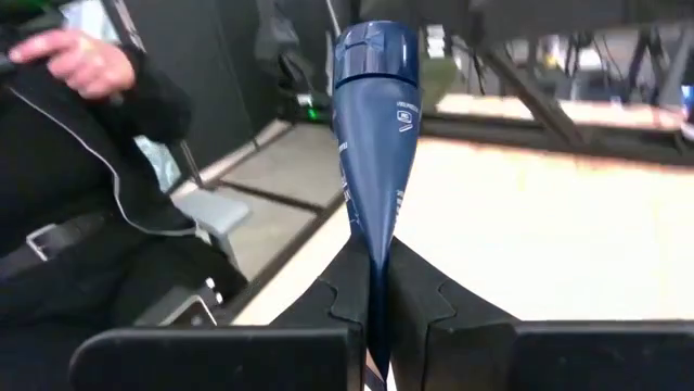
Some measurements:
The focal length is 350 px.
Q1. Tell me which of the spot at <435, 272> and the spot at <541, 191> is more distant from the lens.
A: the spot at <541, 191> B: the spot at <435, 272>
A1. A

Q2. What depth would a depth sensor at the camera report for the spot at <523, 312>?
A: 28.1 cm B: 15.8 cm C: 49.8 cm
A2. A

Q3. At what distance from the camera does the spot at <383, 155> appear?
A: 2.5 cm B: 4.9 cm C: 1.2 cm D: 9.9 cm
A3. D

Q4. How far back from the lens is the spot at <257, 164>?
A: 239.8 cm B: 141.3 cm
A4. A

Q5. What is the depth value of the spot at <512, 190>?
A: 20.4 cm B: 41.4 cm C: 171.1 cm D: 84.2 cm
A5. B

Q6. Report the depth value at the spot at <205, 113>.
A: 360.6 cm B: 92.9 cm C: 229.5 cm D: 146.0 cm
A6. C

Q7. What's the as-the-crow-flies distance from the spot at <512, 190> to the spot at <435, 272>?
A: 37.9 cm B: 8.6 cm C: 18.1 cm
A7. A

